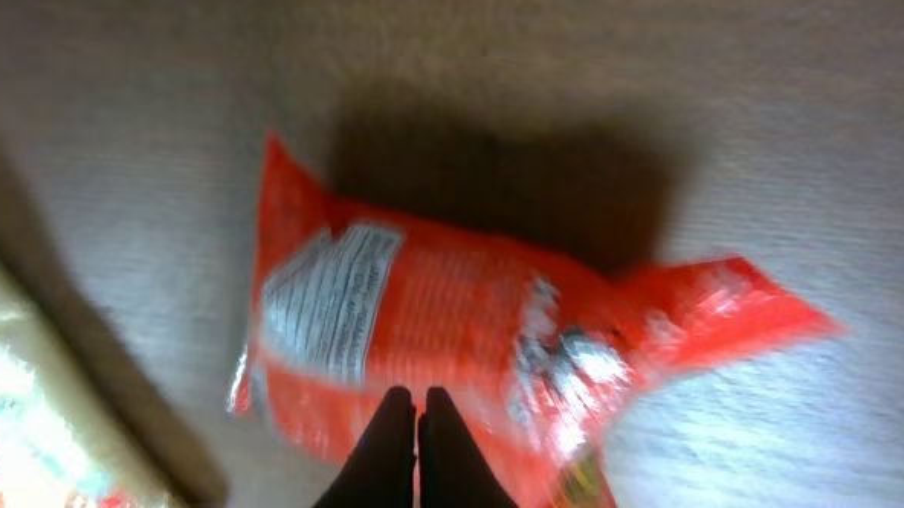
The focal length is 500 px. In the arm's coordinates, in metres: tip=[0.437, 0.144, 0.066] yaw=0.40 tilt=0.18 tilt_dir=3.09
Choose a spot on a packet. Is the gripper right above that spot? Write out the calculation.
Packet: at (406, 301)
Going straight down, the gripper lands at: (429, 350)
Error right in the picture ~ -0.007 m
Error up in the picture ~ 0.009 m
Picture right, in the arm's axes = (cos(yaw), sin(yaw)) = (cos(0.40), sin(0.40)) = (0.921, 0.389)
Picture up, in the arm's axes = (-sin(yaw), cos(yaw)) = (-0.389, 0.921)
Move = error right * picture right + error up * picture up = -0.007 * (0.921, 0.389) + 0.009 * (-0.389, 0.921) = (-0.010, 0.006) m
Goal = tip + move = (0.437, 0.144) + (-0.010, 0.006) = (0.427, 0.150) m
Length of the move = sqrt((-0.010)**2 + 0.006**2) = 0.012 m
Lined up (within 0.02 m)? 0.012 < 0.02, so yes
